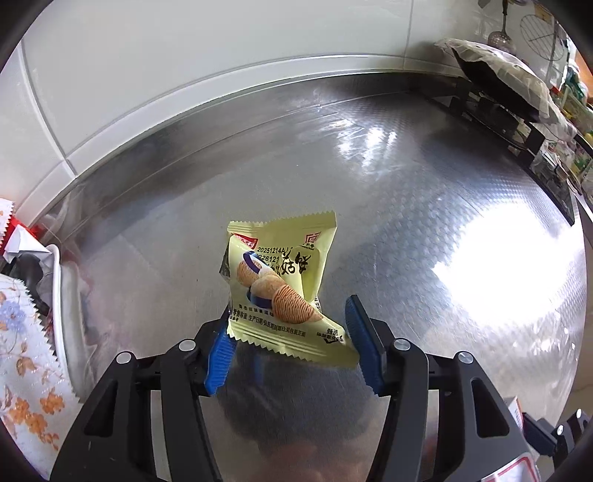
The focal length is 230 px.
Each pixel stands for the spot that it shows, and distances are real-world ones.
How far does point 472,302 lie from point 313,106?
1.063 feet

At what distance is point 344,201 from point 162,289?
0.542 ft

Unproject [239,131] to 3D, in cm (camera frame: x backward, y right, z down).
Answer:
(-26.1, -7.2, -14.3)

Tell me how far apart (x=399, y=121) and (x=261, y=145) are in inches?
8.90

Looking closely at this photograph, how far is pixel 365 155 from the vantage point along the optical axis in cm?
23.4

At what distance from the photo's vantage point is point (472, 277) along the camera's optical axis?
0.149 meters

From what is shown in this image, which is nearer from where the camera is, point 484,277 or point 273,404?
point 273,404

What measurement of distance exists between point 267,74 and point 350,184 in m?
0.182

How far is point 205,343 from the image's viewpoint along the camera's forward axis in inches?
3.21

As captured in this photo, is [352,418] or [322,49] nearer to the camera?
[352,418]

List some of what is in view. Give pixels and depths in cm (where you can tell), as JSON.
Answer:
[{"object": "tiled wall", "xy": [185, 55]}, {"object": "steel counter", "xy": [407, 193], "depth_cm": 20.1}, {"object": "white bin", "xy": [63, 307]}, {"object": "yellow snack wrapper", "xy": [285, 285], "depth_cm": 10.0}, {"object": "plastic cover", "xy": [508, 81]}]

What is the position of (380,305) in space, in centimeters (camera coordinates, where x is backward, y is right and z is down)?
(-14.2, 5.7, 4.2)

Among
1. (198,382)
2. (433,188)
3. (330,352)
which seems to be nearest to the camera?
(198,382)

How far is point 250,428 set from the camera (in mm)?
98

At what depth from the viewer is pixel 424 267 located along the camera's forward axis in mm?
156

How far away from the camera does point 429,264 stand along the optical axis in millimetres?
158

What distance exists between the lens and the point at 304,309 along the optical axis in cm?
9.6

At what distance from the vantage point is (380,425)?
9.7cm
